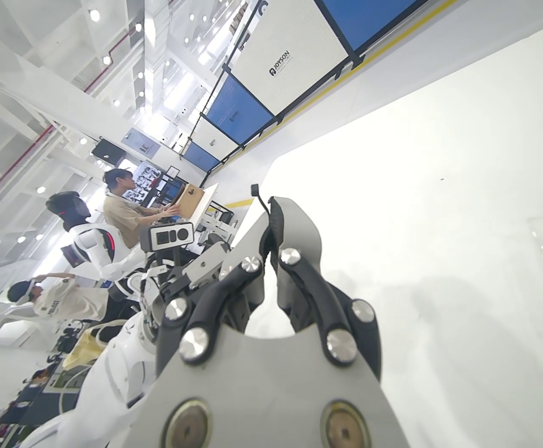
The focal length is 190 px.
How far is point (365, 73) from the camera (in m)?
1.769
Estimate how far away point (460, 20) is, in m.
1.215
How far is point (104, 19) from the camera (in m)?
3.080
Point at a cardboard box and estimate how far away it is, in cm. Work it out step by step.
Location: (191, 195)
Opposite edges: (179, 214), (195, 186)
Size in pixels = √((195 - 179)² + (214 - 186)²) = 32 px
Real size ≈ 27.6 cm
Depth = focal length × real size / size in pixels = 190 × 27.6 / 32 = 163.9 cm
